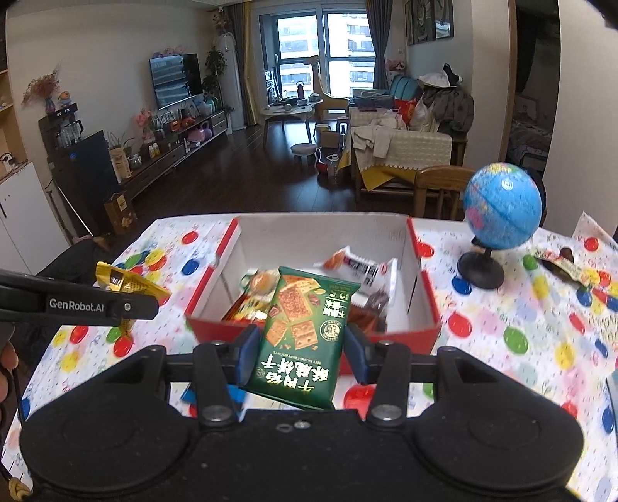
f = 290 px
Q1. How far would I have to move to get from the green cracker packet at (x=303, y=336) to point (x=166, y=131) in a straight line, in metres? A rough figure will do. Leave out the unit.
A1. 3.58

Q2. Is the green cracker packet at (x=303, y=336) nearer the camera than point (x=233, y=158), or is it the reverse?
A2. green cracker packet at (x=303, y=336)

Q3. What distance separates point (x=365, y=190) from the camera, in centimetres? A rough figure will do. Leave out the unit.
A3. 205

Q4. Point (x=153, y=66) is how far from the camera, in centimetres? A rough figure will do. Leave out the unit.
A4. 251

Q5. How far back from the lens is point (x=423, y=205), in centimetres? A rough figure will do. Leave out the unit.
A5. 87

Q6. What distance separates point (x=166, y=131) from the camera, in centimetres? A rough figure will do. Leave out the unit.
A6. 290

